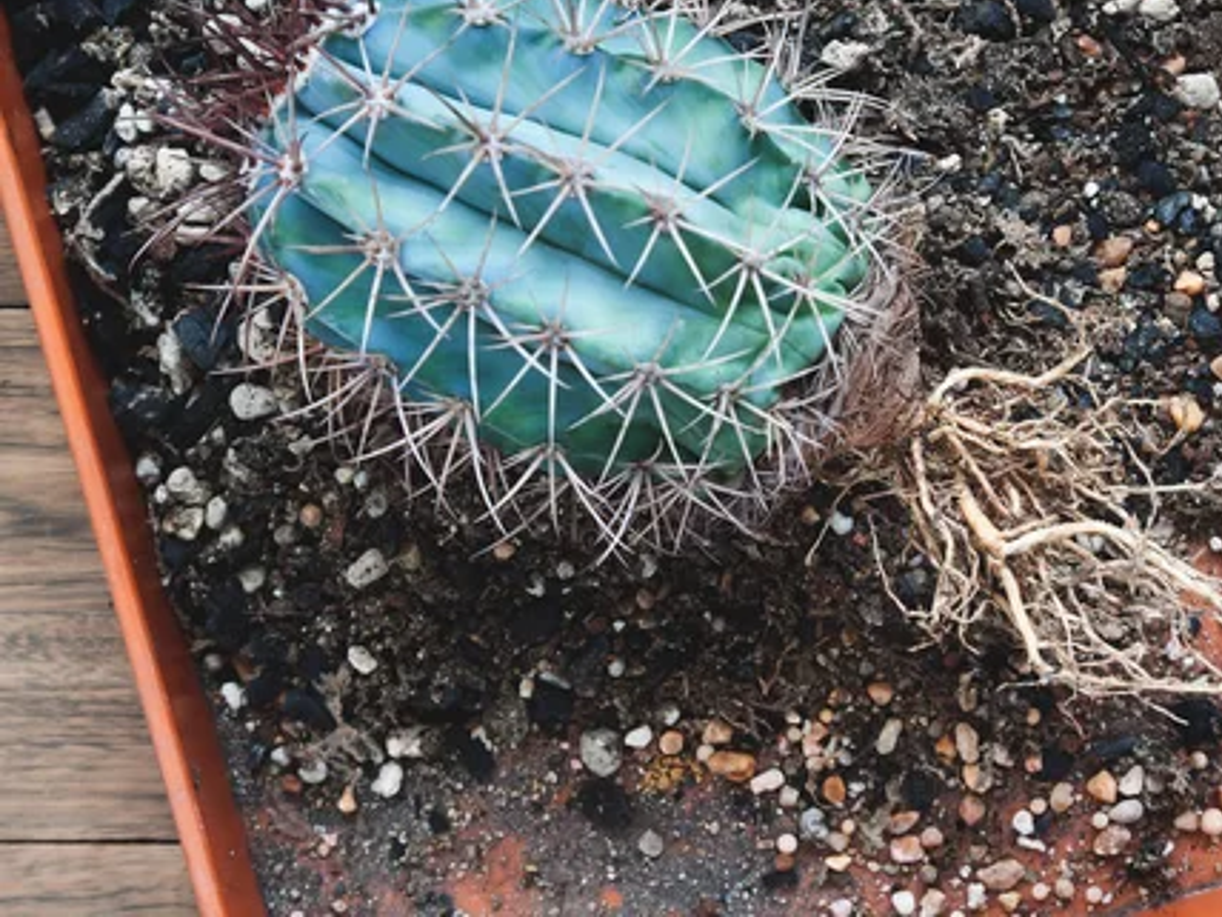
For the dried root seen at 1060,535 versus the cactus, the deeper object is the dried root.
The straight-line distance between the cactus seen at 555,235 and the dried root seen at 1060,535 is 0.118 m.
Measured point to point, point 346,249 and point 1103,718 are 0.186 m apart.
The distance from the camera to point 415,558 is 0.497 m.
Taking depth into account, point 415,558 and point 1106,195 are 0.151 m apart.
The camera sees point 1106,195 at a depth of 0.507 m.
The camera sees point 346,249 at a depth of 0.401 m.
